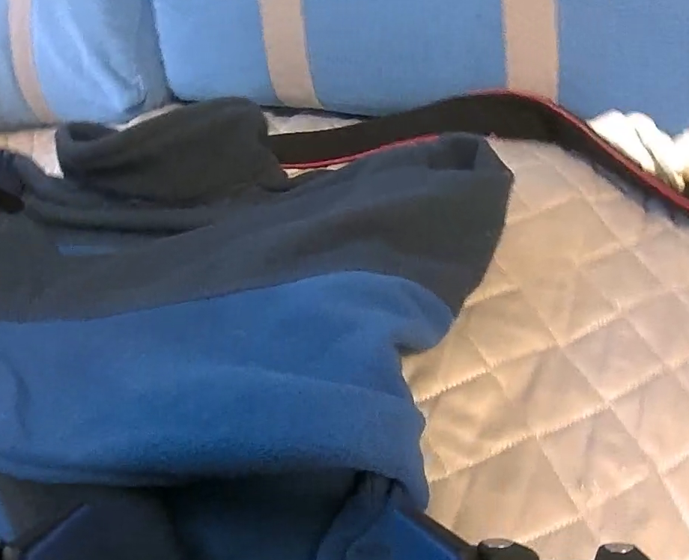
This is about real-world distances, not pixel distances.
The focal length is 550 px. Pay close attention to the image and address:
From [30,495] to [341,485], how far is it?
14.4 cm

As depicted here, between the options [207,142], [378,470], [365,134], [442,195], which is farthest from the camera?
[365,134]

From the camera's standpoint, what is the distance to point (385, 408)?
0.664 feet

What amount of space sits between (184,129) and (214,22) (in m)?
0.208

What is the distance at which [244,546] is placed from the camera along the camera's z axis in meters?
0.192

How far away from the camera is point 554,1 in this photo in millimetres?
361

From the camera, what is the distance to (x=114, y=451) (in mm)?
208

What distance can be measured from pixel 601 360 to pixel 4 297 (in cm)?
36.2

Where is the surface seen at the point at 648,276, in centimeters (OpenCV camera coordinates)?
(18.8, -1.0, 30.3)

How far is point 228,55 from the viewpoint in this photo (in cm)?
51.0

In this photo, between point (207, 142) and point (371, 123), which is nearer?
point (207, 142)

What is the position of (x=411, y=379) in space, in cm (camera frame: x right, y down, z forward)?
(3.4, 4.9, 27.3)

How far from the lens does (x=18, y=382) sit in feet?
0.827

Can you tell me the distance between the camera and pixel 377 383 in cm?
21.5

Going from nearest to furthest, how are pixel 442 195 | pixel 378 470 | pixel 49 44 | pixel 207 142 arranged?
1. pixel 378 470
2. pixel 442 195
3. pixel 207 142
4. pixel 49 44

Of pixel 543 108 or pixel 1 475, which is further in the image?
pixel 543 108

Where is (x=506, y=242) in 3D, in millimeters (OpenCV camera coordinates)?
(101, -26, 334)

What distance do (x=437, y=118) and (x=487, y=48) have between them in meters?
0.073

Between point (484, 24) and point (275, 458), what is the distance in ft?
1.183

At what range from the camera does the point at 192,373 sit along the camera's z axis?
23.4cm

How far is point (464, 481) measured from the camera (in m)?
0.230

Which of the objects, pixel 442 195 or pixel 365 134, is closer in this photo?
pixel 442 195

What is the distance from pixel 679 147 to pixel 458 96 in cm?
17.4
